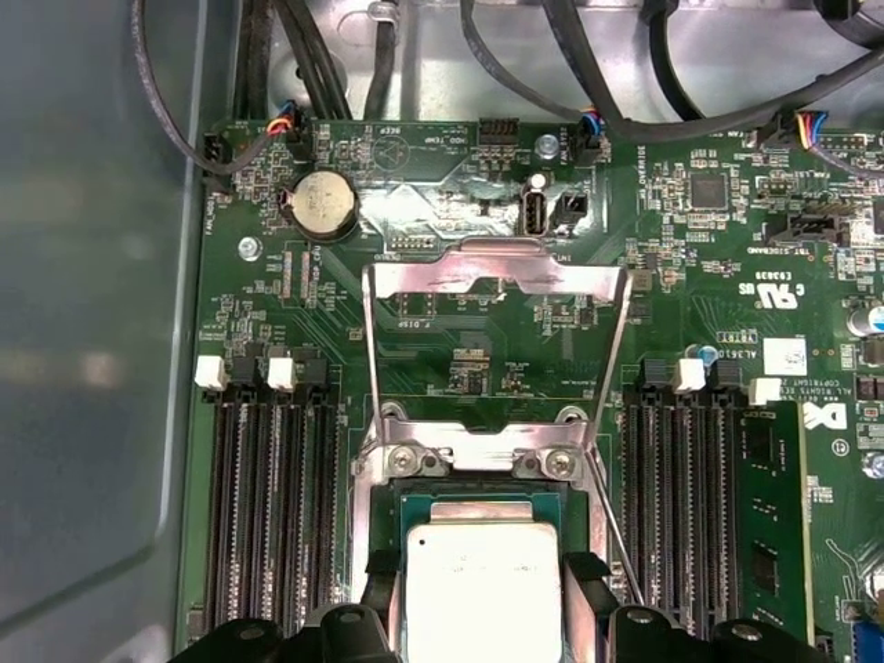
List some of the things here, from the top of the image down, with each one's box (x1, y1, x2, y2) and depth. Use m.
black cable: [130, 0, 273, 175]; 0.137 m
black cable: [541, 0, 884, 144]; 0.128 m
black cable: [285, 0, 352, 119]; 0.191 m
black cable: [273, 0, 334, 119]; 0.190 m
black cable: [246, 0, 272, 119]; 0.196 m
black cable: [648, 11, 704, 122]; 0.183 m
black cable: [363, 21, 396, 120]; 0.196 m
green motherboard: [177, 120, 884, 660]; 0.158 m
black cable: [808, 145, 884, 181]; 0.160 m
black USB port: [521, 191, 548, 236]; 0.162 m
metal CPU socket bracket: [351, 238, 638, 599]; 0.163 m
black memory slot: [622, 391, 645, 582]; 0.164 m
black memory slot: [204, 401, 239, 631]; 0.165 m
black memory slot: [308, 402, 340, 611]; 0.165 m
black memory slot: [243, 402, 272, 617]; 0.163 m
black memory slot: [689, 403, 717, 640]; 0.162 m
black memory slot: [272, 405, 305, 637]; 0.165 m
black memory slot: [235, 405, 260, 617]; 0.164 m
black memory slot: [657, 407, 680, 612]; 0.162 m

